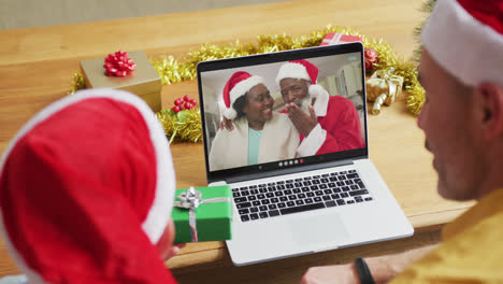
How far does the gold gift box at <129, 82> extend at its longest? Tell me briefly.

0.6 ft end to end.

Let's figure out how wide the green gift box at <203, 214> is. Tell me briefly.

About 0.4 ft across.

In the real world, how wide is the laptop? Answer in a sentence.

My estimate is 1.1 ft.

Length of the laptop keyboard (longest side)? Answer in a sentence.

I'd guess 0.9 ft.

Could you check which is nearer to the camera, the gold tinsel garland or the laptop? Tell me briefly.

The laptop.

